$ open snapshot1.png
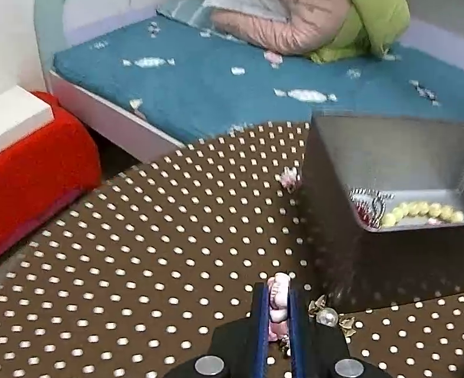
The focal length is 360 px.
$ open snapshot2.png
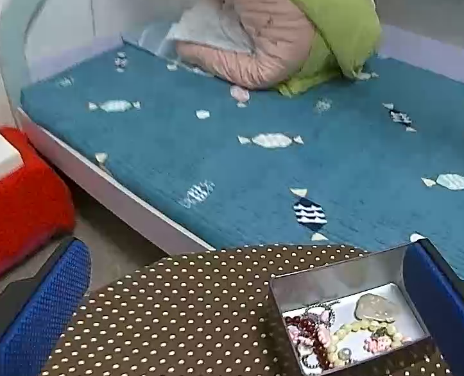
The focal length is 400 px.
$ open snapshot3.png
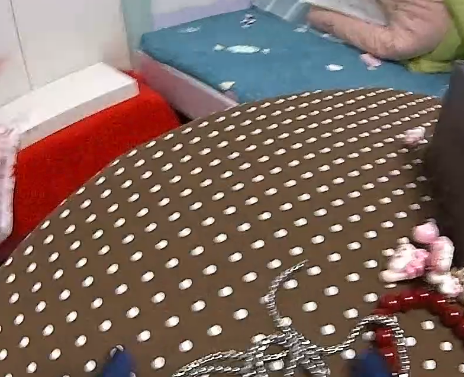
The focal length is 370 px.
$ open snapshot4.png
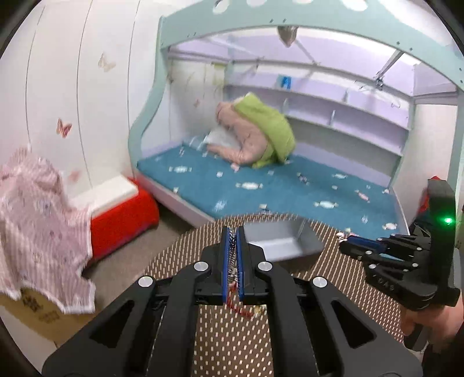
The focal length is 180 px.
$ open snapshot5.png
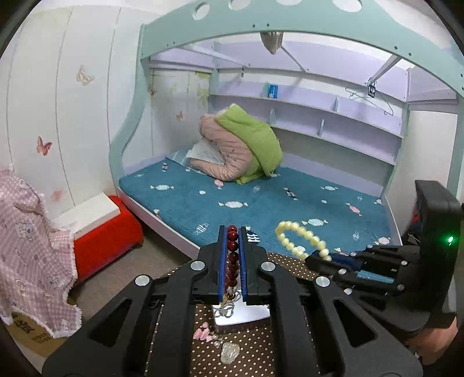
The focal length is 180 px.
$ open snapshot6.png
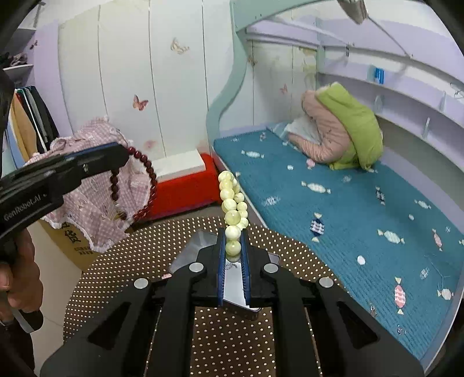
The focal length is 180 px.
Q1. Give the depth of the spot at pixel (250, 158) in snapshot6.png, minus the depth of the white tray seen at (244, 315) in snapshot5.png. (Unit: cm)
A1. 96.6 centimetres.

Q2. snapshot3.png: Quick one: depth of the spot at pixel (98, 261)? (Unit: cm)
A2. Approximately 14.7 centimetres.

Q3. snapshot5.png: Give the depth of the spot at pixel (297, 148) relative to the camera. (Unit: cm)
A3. Approximately 152.5 centimetres.

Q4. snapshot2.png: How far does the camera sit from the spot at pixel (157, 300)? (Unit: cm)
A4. Approximately 37.2 centimetres.

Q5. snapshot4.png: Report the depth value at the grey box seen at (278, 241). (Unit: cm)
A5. Approximately 38.0 centimetres.

